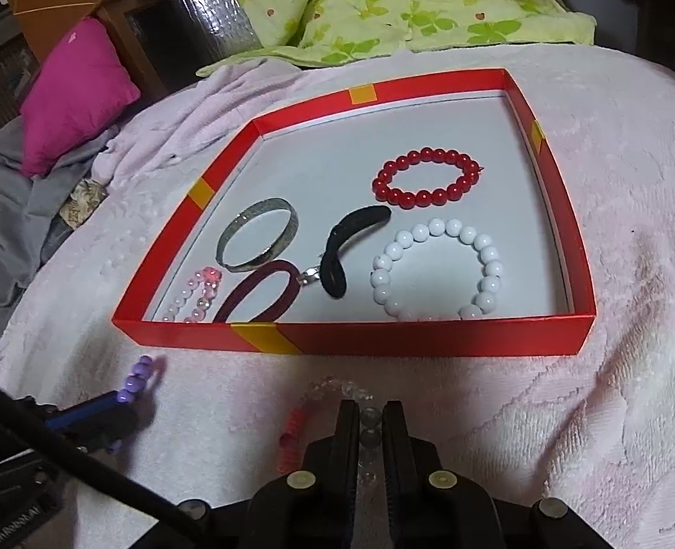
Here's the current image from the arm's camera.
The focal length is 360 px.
- Checking: how far is pixel x=651, y=240 from my camera right now? [centimetres]
= 14.3
- Check: pixel x=572, y=316 nearer than 7.7 centimetres to camera? Write 1 for yes and 0 for no.
= 0
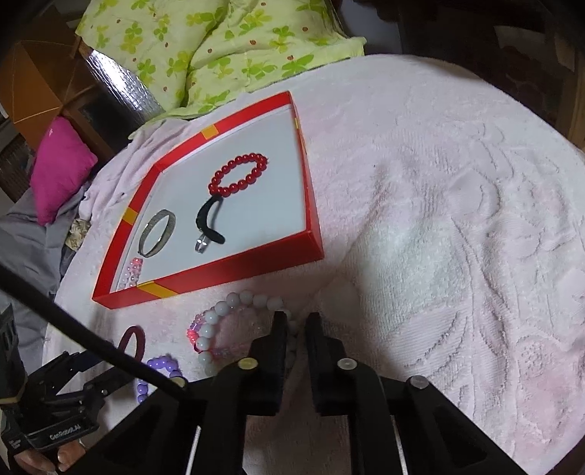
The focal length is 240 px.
- Checking: how far is pixel x=293, y=116 from my camera right now? [centimetres]
= 28.2
- Check: pixel x=207, y=289 nearer than 10 centimetres to camera? Write 1 for yes and 0 for no.
= 0
